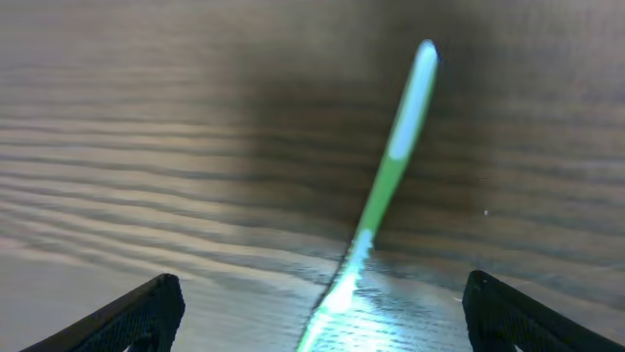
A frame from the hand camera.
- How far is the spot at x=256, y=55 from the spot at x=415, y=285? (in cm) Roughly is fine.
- 13 centimeters
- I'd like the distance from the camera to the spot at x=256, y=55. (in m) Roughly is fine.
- 0.16 meters
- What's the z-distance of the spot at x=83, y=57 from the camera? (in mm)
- 178 millimeters
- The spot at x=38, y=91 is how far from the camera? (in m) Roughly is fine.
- 0.18 meters
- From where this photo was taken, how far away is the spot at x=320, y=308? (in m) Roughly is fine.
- 0.14 meters
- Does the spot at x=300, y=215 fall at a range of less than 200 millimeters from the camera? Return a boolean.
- True
